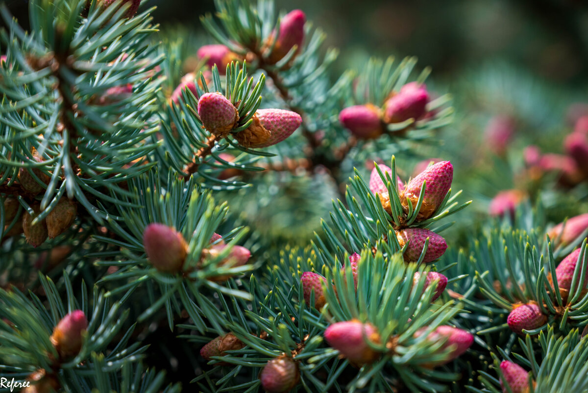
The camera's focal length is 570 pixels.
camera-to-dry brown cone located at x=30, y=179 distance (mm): 241
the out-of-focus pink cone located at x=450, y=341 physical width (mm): 14
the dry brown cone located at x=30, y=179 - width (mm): 13
